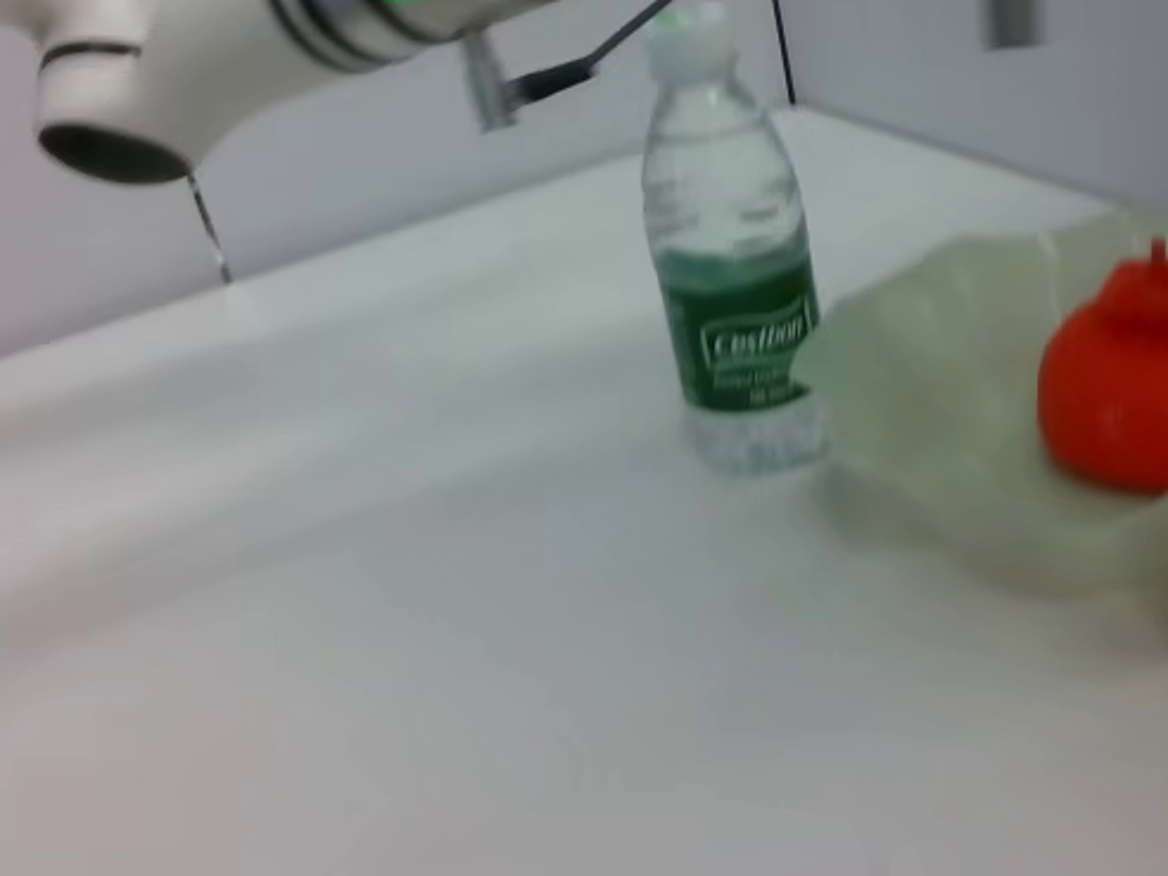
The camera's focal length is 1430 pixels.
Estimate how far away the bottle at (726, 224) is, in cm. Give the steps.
True size ≈ 17.8 cm
Endpoints: (687, 10), (771, 471)
Size in the image = √((771 − 687)² + (471 − 10)²) = 469 px
Distance from the camera = focal length × true size ÷ size in the image = 1430 × 17.8 ÷ 469 = 54.3 cm
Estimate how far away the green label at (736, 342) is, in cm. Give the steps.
True size ≈ 5.2 cm
Endpoints: (677, 353), (812, 329)
Size in the image = √((812 − 677)² + (353 − 329)²) = 137 px
Distance from the camera = focal length × true size ÷ size in the image = 1430 × 5.2 ÷ 137 = 54.3 cm
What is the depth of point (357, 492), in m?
0.610
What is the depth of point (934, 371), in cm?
56.4
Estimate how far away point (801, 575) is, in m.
0.493
